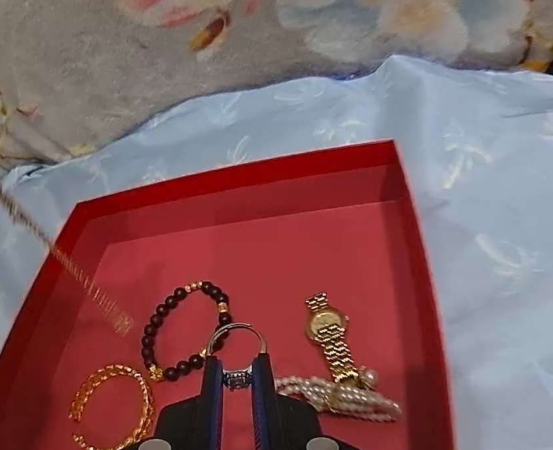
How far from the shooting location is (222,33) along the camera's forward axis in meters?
0.358

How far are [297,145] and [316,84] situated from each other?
0.300 ft

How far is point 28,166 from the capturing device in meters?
0.501

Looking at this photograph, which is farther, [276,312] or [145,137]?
[145,137]

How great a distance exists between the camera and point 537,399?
158mm

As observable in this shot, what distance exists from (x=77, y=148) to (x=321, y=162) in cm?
37.1

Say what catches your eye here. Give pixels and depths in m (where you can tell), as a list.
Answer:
- pearl strand [342, 397]
- gold chain [50, 241]
- red tray [421, 287]
- gold watch [332, 337]: 0.207 m
- silver ring [236, 347]
- dark bead bracelet [169, 327]

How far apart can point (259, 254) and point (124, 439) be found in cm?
14.5

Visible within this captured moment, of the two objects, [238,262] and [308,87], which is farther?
[308,87]

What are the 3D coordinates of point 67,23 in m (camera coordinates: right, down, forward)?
(-0.204, -0.212, 0.344)

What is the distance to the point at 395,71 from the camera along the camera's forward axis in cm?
33.2

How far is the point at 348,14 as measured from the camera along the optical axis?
328mm

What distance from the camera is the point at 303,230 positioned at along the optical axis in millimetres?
278

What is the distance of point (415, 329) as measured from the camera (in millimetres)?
202

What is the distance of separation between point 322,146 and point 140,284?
17.1cm

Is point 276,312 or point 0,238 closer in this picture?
point 276,312

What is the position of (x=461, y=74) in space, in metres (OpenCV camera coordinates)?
(0.162, -0.134, 0.317)

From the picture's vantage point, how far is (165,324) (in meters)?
0.249
